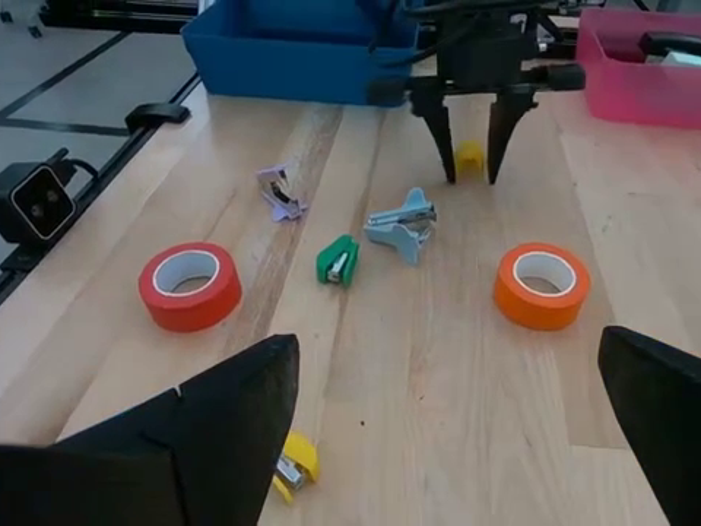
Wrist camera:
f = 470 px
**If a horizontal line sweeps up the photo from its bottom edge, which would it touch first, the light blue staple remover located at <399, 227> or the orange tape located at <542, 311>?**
The orange tape

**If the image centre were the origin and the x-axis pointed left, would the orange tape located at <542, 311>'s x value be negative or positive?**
Negative

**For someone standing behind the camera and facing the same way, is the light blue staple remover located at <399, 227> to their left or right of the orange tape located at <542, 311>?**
Left

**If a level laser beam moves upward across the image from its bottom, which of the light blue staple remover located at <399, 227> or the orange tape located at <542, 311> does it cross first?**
The orange tape

